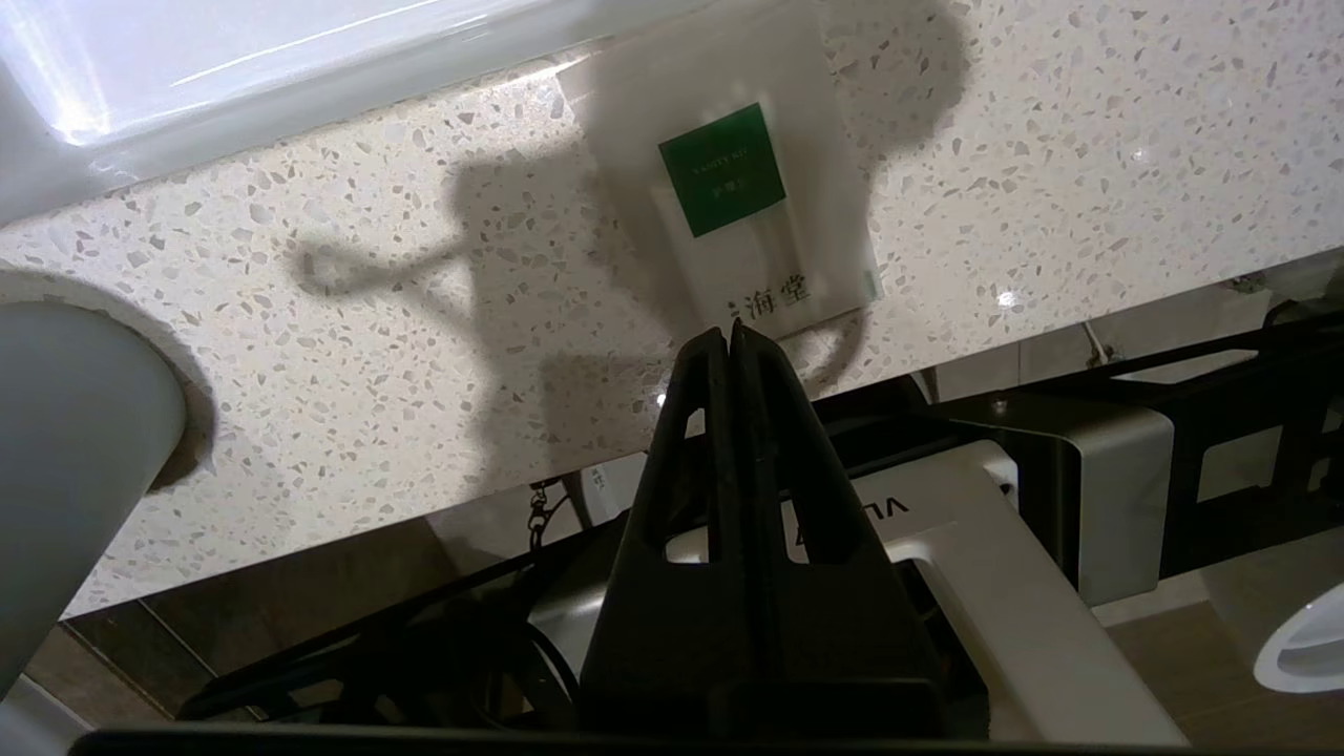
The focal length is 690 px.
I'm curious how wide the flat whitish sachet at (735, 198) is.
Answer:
Something like 29 millimeters.
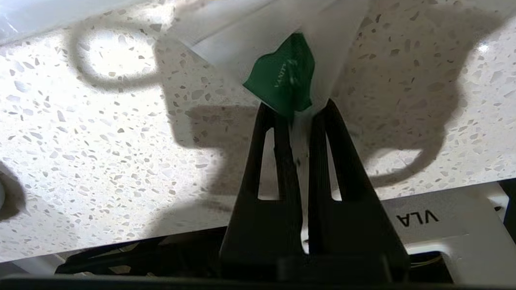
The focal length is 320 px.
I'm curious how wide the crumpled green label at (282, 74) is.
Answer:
Something like 23 millimeters.
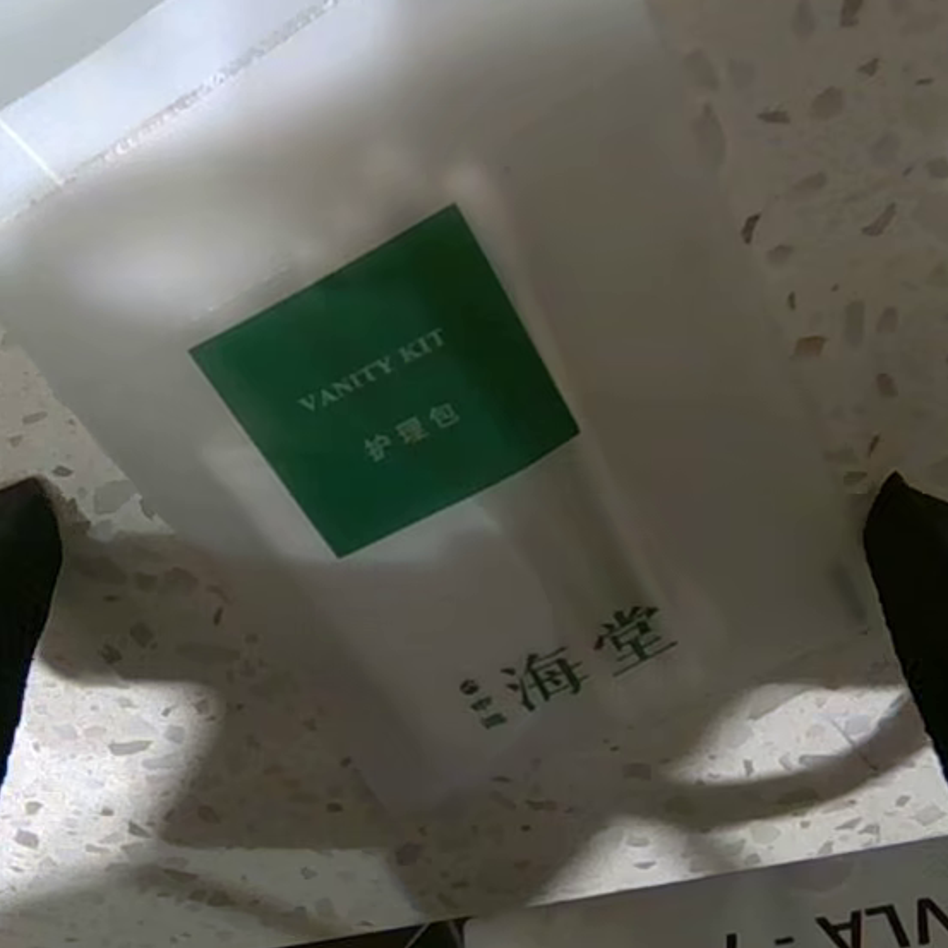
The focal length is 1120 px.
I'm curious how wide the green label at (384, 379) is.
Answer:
Something like 31 millimeters.
